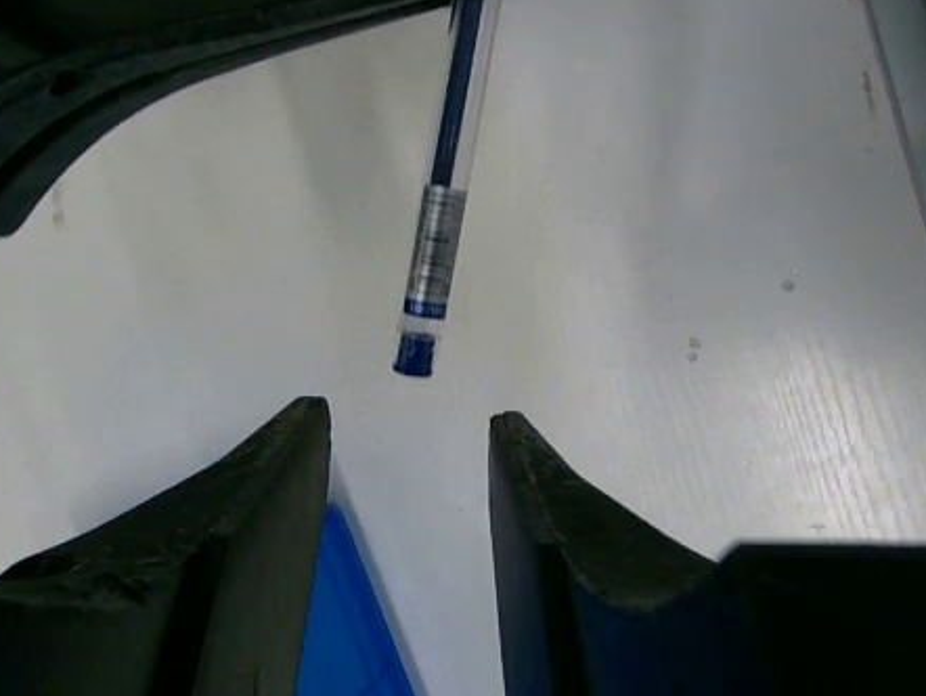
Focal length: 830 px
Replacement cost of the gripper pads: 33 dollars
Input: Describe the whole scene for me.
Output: A gripper's two dark jaws reach in from the bottom of the view over a pale, glossy surface with a few small marks. A clear-barrelled item with a dark core and a printed label lies ahead of them, running up to the top edge. A curved black object fills the top left corner, and part of a bright blue object shows behind the left jaw.
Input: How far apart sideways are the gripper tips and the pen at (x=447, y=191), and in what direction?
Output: right: 7 mm
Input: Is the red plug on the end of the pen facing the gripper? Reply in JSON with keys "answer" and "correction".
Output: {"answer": "yes, the plug end faces the gripper", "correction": "the plug is dark blue, not red"}
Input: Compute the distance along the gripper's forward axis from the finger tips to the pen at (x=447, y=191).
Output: around 39 mm
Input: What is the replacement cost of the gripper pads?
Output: 33 dollars
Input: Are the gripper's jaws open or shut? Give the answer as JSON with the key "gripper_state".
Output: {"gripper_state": "open"}
